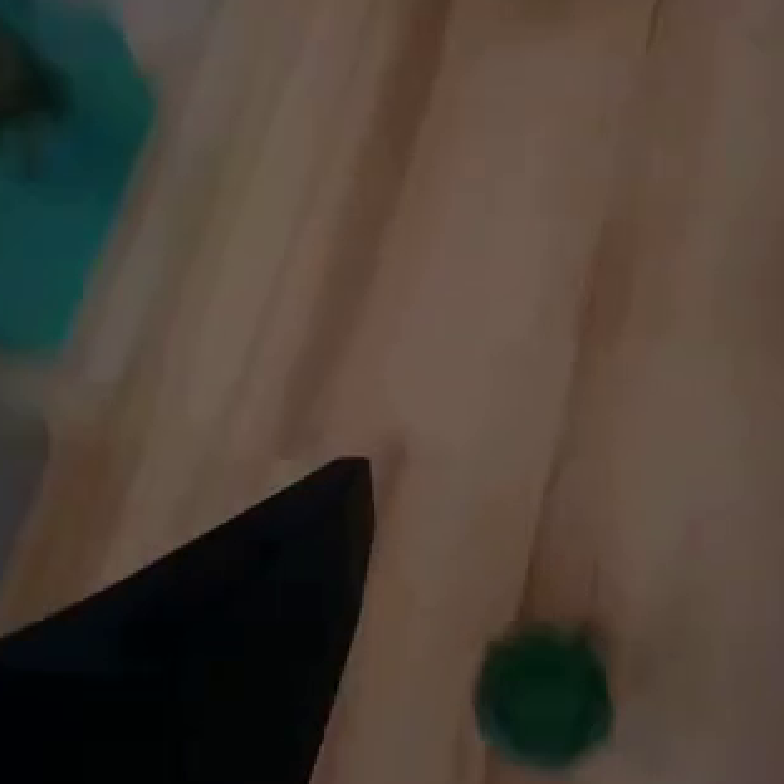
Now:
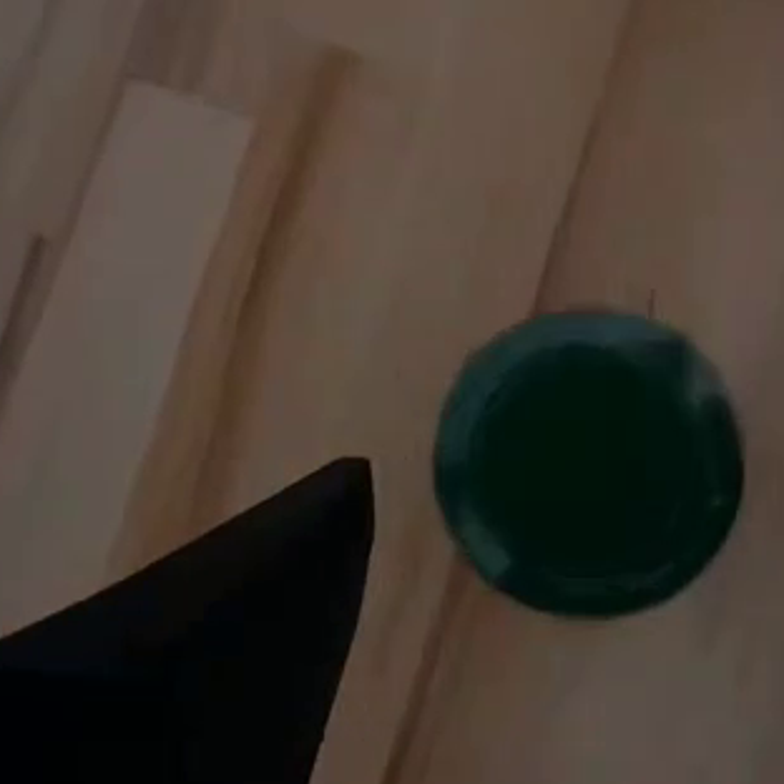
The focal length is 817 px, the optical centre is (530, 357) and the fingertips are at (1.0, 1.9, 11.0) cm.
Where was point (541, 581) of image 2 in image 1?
[526, 755]
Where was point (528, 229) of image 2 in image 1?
[518, 539]
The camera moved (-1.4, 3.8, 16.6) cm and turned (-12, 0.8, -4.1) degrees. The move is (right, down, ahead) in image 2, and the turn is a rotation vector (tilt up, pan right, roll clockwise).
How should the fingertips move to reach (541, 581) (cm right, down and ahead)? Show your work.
In image 1: (526, 755)
Lens distortion: small
With the camera's turn undone = (526, 755) rotated by (12, -0.8, 4.1) degrees = (495, 559)
Parallax in x = 495 − 541 = -46 px
Pixels from centre = 495 − 530 = -35 px
Depth = (focal length × move right − pixels from centre × move ahead) / parallax = (817 × (-1.4) − (-35) × 16.6) / (-46) = (-1143.8 − (-581)) / (-46) = -562.8 / (-46) = 12.2 cm
Right of the camera = (x − centre x) × depth / focal length = (541 − 530) × 12.2 / 817 = 0.2 cm
Down from the camera = (y − centre y) × depth / focal length = (581 − 357) × 12.2 / 817 = 3.3 cm
From the fingertips = (right, down, depth) − fingertips = (0.2, 3.3, 12.2) − (1.0, 1.9, 11.0) = (-0.8, 1.4, 1.2) cm
Would the fingertips close on that exact spot? maybe
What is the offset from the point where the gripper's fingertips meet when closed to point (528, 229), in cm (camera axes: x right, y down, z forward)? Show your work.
In image 1: (518, 539)
Lens distortion: small
With the camera's turn undone = (518, 539) rotated by (12, -0.8, 4.1) degrees = (500, 363)
Parallax in y = 363 − 229 = 134 px
Pixels from centre = 363 − 357 = 6 px
Depth = (focal length × move down − pixels from centre × move ahead) / parallax = (817 × 3.8 − 6 × 16.6) / 134 = (3104.6 − 99.6) / 134 = 3005 / 134 = 22.4 cm
Right of the camera = (x − centre x) × depth / focal length = (528 − 530) × 22.4 / 817 = -0.1 cm
Down from the camera = (y − centre y) × depth / focal length = (229 − 357) × 22.4 / 817 = -3.5 cm
From the fingertips = (right, down, depth) − fingertips = (-0.1, -3.5, 22.4) − (1.0, 1.9, 11.0) = (-1.1, -5.4, 11.4) cm
Would the fingertips close on that exact spot? no
